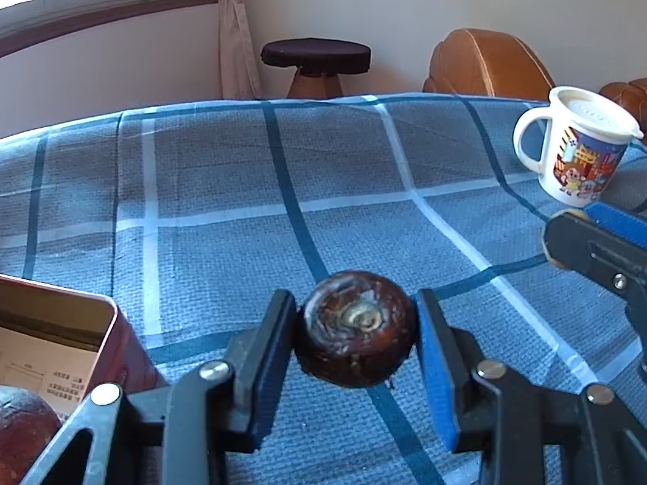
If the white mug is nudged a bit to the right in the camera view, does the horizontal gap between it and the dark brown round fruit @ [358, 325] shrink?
No.
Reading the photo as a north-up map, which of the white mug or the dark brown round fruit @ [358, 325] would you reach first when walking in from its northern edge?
The white mug.
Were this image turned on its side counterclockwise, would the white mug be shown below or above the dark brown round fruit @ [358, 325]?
Above.
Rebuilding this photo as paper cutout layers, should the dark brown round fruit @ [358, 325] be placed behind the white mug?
No.
